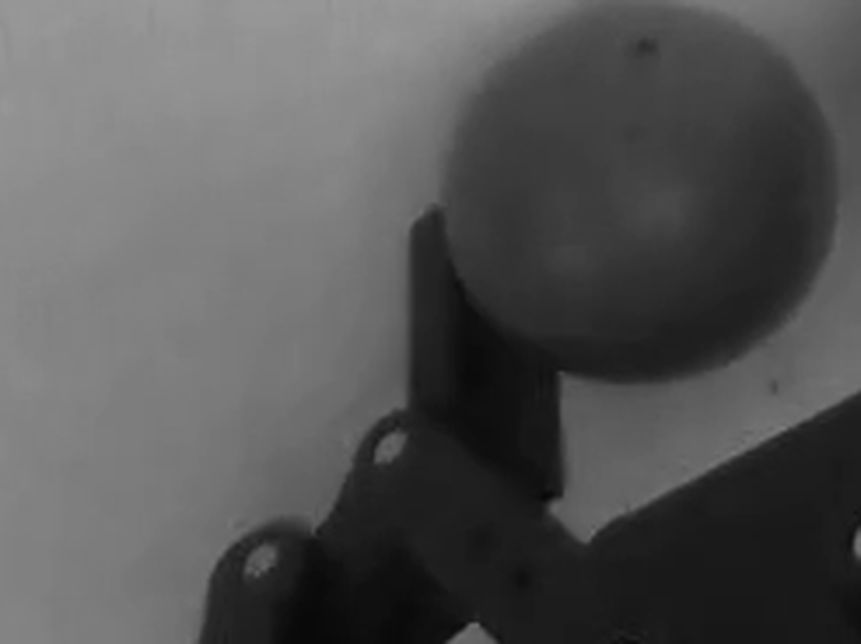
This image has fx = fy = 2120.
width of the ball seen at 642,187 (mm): 42
